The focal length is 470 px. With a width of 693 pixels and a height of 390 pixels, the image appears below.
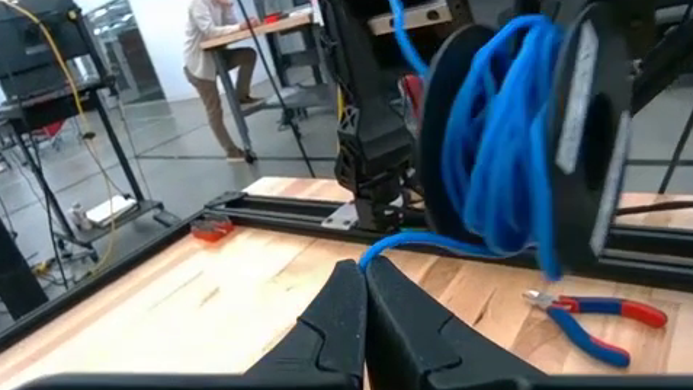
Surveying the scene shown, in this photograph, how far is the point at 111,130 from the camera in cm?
278.6

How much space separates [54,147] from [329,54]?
4.065 meters

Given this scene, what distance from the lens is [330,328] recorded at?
0.224ft

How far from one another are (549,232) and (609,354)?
12.34 inches

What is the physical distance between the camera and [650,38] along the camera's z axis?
182 millimetres

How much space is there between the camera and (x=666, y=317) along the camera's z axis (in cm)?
38.3

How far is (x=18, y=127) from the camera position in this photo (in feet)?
7.919

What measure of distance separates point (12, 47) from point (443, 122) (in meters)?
2.805

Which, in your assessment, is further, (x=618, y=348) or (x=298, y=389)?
(x=618, y=348)

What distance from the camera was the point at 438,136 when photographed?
0.126 meters

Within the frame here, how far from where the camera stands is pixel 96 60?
2493 millimetres

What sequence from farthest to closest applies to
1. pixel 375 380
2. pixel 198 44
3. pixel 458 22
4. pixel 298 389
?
1. pixel 198 44
2. pixel 458 22
3. pixel 375 380
4. pixel 298 389

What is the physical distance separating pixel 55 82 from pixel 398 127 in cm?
251.6

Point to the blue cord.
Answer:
(510, 136)

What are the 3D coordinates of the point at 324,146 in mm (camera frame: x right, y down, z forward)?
(-160, -348, 3379)

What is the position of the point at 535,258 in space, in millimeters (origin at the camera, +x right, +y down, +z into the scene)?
(190, 64, 483)

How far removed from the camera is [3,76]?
7.406 ft

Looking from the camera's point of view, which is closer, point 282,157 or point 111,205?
point 111,205
